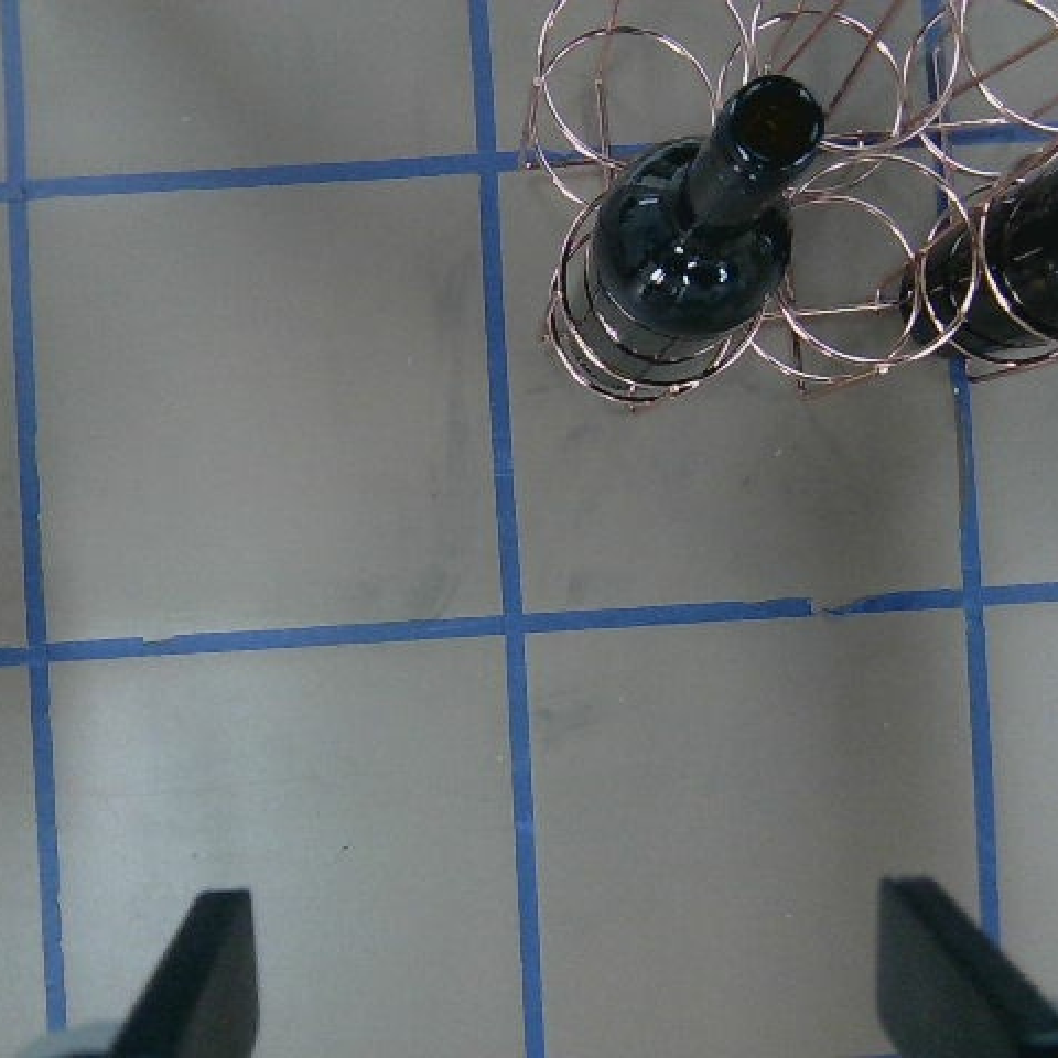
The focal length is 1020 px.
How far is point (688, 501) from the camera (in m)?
0.52
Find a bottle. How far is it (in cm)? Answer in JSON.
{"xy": [691, 241], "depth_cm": 34.3}
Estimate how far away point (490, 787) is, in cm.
52.1
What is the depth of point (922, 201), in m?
0.52
